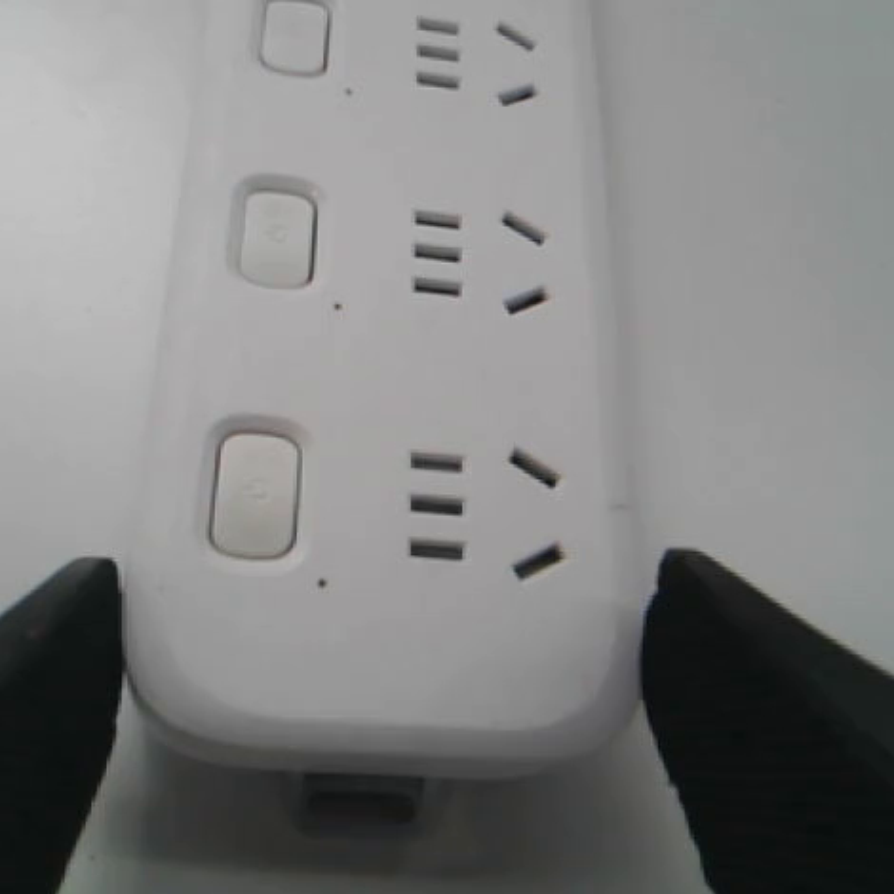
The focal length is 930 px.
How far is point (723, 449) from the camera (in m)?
0.181
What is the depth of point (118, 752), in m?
0.139
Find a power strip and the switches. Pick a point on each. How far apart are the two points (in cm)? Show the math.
Power strip: at (400, 379), depth ≈ 12.6 cm
Switches: at (253, 489), depth ≈ 11.7 cm
Offset in the image plane ≈ 2.3 cm
Depth offset = 12.6 − 11.7 = 0.9 cm
Straight-line distance = √(offset in the image plane² + depth offset²) = √(2.3² + 0.9²) = 2.5 cm
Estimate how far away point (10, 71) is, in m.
0.187
